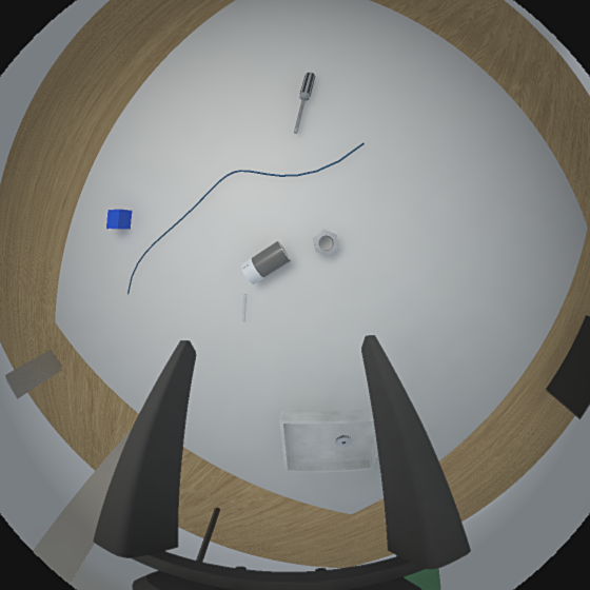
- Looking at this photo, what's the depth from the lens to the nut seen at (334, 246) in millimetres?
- around 297 mm
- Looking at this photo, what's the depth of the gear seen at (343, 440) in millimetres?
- around 380 mm
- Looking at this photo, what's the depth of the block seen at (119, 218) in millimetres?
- around 293 mm
